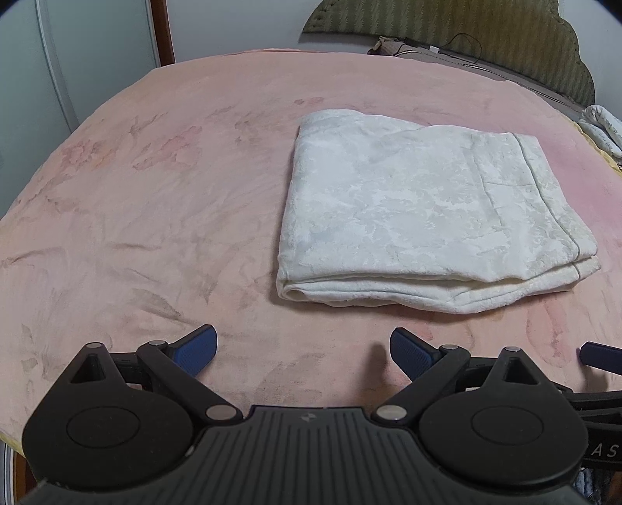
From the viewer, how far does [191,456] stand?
4.5cm

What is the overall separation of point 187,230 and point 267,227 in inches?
2.39

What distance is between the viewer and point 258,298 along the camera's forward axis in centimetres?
16.6

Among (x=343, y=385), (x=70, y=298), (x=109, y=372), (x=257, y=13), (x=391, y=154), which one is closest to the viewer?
(x=109, y=372)

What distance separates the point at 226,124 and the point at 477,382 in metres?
0.345

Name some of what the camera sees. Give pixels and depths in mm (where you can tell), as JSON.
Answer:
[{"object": "white pants", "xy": [423, 210]}, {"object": "green padded headboard", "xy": [486, 42], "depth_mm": 958}, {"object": "pink blanket", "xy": [163, 202], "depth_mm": 225}]

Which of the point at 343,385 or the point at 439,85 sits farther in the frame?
the point at 439,85

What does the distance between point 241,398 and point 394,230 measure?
12.4 cm

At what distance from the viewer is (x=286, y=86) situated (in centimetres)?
39.3

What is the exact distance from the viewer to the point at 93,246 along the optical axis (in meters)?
0.194

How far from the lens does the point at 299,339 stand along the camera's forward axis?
150 millimetres

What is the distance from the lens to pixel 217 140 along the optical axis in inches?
11.44

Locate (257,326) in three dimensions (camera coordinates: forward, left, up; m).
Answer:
(0.154, 0.027, -0.036)

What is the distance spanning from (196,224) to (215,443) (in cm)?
18.1

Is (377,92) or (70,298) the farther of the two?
(377,92)

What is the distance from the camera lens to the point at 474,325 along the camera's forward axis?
151 millimetres

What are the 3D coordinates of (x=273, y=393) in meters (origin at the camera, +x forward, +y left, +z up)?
(0.131, 0.017, -0.065)

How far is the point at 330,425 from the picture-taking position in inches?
2.25
